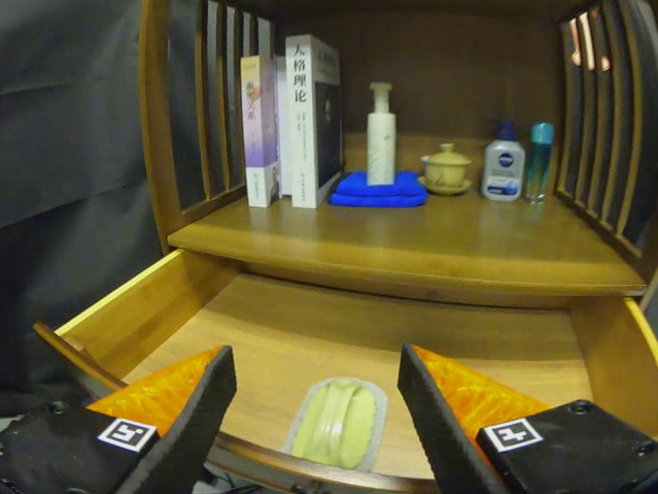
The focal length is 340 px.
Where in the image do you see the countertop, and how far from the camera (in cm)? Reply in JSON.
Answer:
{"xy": [441, 247], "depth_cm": 32.6}

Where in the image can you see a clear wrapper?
(338, 422)

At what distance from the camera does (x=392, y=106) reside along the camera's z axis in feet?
1.745

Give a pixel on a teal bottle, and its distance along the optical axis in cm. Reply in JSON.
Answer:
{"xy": [539, 160], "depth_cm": 42.3}

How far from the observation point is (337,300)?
0.418m

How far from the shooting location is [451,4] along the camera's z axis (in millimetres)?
378

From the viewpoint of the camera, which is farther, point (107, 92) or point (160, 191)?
point (107, 92)

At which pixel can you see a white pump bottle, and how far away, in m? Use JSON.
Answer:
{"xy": [381, 133], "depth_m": 0.467}

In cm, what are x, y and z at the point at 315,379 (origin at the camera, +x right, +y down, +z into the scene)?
(-1.2, 14.4, 29.8)

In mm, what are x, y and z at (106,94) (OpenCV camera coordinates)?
(-593, -446, 660)

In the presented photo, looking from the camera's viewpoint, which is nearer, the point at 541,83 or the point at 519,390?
the point at 519,390

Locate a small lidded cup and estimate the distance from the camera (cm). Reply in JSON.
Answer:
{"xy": [447, 168], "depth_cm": 46.3}

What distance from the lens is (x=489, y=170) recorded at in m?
0.455

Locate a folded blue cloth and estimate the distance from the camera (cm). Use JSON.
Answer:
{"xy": [379, 191], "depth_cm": 44.6}

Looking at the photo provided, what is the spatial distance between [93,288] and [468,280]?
92.3 cm

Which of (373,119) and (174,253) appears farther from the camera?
(373,119)

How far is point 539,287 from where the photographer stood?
248mm

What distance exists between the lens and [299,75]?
374 mm

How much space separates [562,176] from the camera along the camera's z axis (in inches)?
18.25

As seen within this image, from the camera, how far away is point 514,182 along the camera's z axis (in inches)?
17.52

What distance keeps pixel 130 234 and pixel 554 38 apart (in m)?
1.112

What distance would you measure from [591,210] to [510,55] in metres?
0.328

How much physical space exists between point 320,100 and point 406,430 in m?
0.447
